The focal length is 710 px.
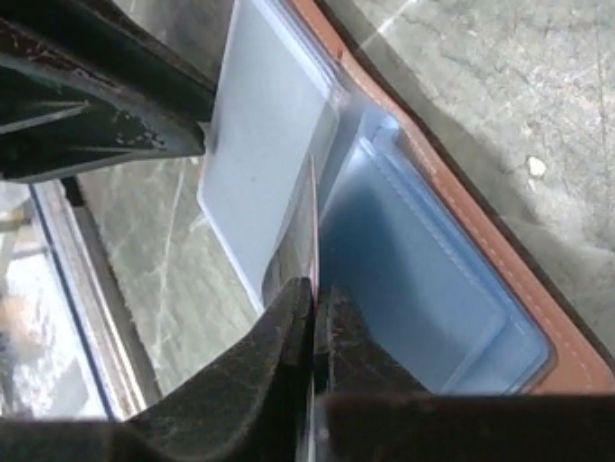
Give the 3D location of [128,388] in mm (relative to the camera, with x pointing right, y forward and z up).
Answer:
(-102, 414, -90)

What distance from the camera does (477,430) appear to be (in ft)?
0.110

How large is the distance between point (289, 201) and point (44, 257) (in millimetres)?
382

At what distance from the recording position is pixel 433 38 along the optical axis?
6.30 inches

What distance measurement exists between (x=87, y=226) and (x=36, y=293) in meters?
0.191

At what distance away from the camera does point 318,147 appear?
18.1 centimetres

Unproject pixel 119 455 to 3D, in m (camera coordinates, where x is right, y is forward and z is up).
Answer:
(-0.009, 0.034, -0.010)

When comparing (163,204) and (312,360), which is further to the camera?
(163,204)

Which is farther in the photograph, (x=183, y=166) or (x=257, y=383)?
(x=183, y=166)

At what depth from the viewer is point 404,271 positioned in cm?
16.3

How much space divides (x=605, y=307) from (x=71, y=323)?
0.421 metres

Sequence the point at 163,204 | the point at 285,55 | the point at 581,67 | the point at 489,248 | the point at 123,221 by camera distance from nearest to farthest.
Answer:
the point at 581,67, the point at 489,248, the point at 285,55, the point at 163,204, the point at 123,221

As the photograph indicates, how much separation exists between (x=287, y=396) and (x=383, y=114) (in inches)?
3.80

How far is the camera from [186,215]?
30.2 centimetres

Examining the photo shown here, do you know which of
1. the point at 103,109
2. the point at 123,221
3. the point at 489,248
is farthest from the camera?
the point at 123,221

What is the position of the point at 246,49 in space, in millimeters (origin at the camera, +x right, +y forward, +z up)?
(-18, 206, 53)

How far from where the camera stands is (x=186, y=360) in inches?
12.89

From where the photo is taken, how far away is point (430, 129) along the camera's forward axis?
0.166m

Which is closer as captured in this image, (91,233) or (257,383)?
(257,383)

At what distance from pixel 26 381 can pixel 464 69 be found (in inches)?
27.55

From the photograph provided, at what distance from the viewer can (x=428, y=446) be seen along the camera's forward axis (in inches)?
1.30

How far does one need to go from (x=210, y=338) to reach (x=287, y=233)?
0.367ft

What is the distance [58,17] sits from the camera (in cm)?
23.6
